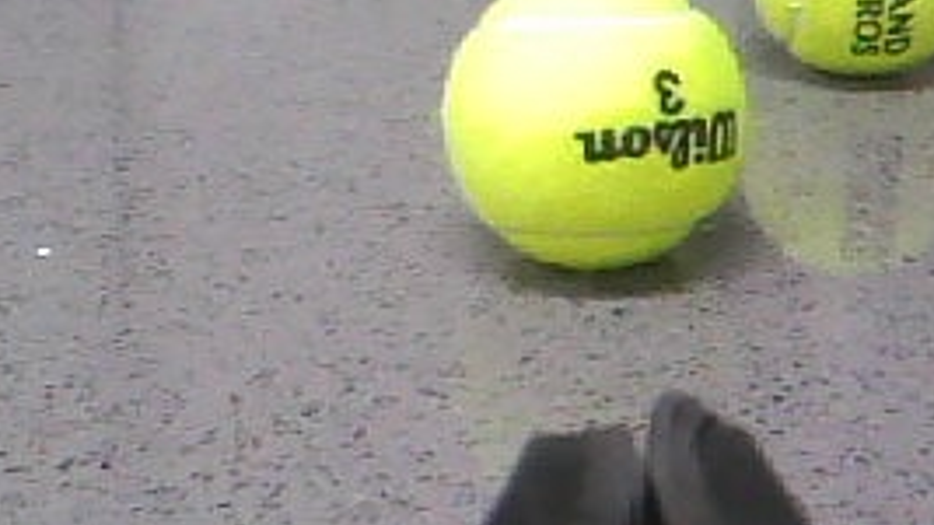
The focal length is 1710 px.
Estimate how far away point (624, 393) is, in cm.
33.7
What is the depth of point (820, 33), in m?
0.503
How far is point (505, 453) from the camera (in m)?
0.316
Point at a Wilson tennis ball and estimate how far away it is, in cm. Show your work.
Position in the image: (589, 113)
Endpoints: (442, 117), (743, 117)
Size in the image = 743 − 442 = 301 px
Actual size ≈ 6.5 cm
Depth = focal length × actual size ÷ size in the image = 1710 × 6.5 ÷ 301 = 36.9 cm
